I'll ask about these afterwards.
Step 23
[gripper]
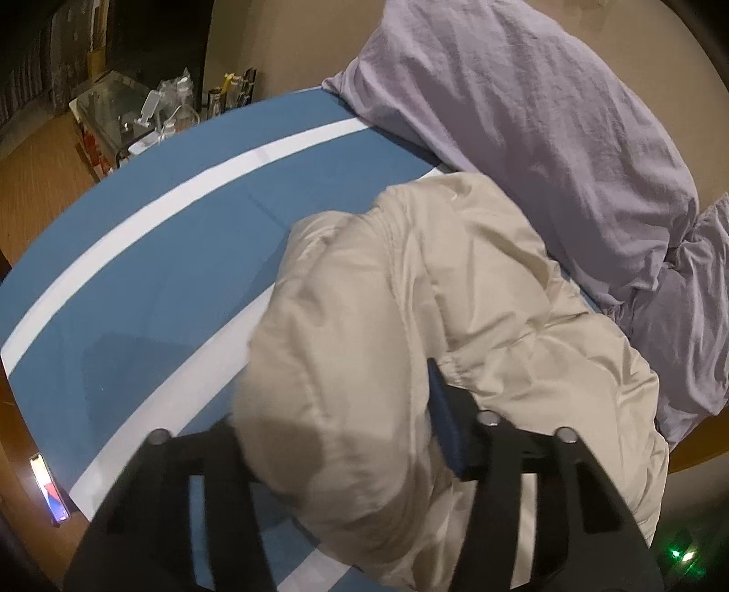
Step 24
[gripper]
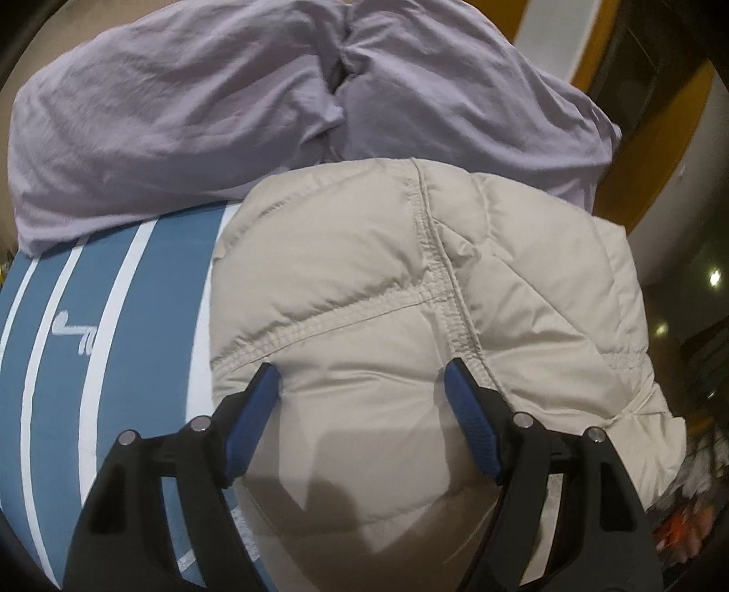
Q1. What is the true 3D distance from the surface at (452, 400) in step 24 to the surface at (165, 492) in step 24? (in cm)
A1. 23.0 cm

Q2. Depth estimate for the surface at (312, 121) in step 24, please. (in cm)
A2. 30.2 cm

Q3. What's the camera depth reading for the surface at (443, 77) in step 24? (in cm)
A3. 26.8 cm

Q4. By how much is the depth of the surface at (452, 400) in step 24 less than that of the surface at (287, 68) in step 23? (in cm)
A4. 42.8 cm

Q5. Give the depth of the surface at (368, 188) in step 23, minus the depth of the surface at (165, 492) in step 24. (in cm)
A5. 12.0 cm

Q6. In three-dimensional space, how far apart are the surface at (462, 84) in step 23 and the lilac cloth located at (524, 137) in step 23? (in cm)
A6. 10.2 cm

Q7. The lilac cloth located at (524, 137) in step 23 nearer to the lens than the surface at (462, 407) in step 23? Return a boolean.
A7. False

